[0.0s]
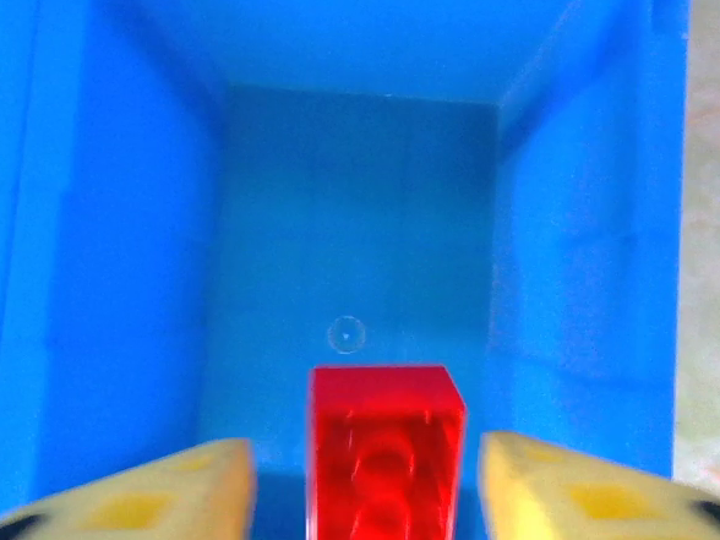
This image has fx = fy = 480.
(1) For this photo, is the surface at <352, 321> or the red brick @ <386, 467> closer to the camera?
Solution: The red brick @ <386, 467>.
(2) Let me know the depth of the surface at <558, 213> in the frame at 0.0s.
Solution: About 15.3 cm.
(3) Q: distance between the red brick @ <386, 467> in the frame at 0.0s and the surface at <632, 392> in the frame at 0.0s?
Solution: About 6.0 cm.
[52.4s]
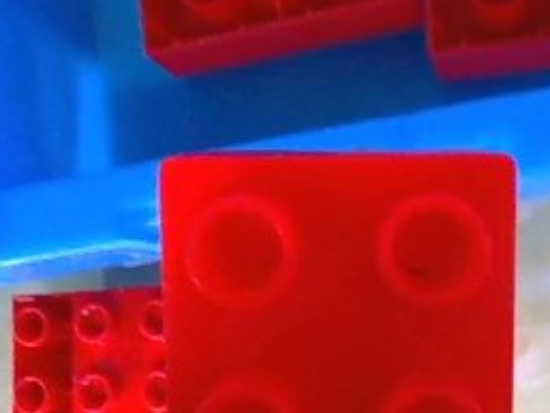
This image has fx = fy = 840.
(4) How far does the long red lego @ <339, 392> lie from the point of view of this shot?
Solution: About 7.1 cm.
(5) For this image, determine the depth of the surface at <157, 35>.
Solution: About 19.9 cm.
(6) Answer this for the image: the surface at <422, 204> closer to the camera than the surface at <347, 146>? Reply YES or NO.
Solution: YES.
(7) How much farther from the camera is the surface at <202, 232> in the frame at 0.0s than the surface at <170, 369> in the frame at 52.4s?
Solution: 12.7 cm.
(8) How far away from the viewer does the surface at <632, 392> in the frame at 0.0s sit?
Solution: About 10.7 cm.
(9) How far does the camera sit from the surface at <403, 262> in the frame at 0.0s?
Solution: About 21.7 cm.
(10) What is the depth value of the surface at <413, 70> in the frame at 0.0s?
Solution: About 19.4 cm.
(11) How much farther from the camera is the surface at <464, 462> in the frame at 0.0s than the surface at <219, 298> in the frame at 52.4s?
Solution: 14.1 cm.
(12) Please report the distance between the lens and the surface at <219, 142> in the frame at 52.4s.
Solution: About 21.5 cm.
